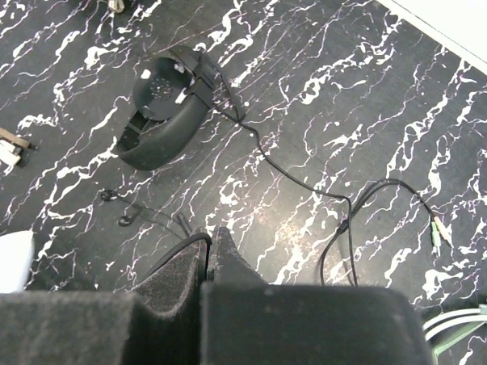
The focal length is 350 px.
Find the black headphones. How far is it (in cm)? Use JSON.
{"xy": [174, 86], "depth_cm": 51.4}
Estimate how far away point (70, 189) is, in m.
0.530
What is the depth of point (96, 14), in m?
0.567
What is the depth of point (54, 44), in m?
0.566
